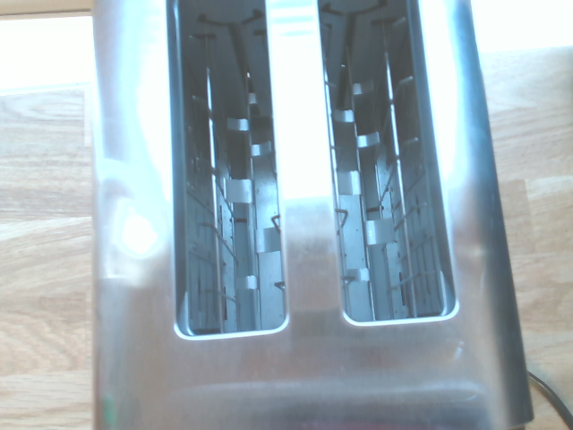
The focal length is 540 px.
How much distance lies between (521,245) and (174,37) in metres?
0.25

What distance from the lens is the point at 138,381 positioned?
168mm

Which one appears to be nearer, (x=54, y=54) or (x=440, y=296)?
(x=440, y=296)

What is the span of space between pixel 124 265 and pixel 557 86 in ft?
1.00

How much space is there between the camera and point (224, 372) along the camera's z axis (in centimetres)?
16.6

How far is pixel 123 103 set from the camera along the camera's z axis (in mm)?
192

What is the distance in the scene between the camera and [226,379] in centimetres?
16.5

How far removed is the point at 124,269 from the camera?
177mm

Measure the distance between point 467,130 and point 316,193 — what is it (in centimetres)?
5.5

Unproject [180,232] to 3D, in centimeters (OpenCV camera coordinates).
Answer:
(-3.6, 0.8, 18.1)

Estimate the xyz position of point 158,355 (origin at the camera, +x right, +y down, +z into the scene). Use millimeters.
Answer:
(-40, 45, 169)

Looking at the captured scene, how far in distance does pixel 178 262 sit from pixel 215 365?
3.5cm

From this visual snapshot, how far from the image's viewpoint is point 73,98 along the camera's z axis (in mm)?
385

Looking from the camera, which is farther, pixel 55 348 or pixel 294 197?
pixel 55 348

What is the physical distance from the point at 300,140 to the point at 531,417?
11.2 cm

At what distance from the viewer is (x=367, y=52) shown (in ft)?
0.83

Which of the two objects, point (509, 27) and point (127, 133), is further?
point (509, 27)

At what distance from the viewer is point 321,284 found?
0.555 ft

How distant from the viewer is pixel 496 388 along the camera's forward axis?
163 millimetres

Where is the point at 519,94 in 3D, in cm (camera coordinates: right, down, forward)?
(15.0, -7.5, 35.5)

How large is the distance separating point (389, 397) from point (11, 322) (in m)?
0.29
